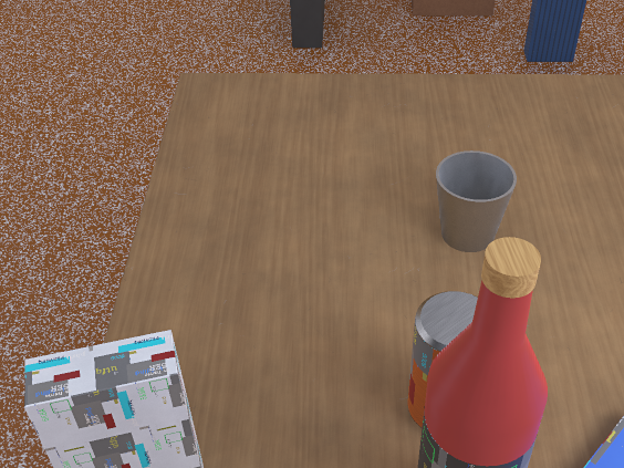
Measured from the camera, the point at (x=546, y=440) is 69.0 cm away.
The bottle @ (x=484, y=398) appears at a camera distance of 47.7 cm.
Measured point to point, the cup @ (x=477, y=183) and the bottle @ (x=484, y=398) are 42.8 cm apart.
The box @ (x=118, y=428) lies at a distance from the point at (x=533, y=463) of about 34.5 cm.
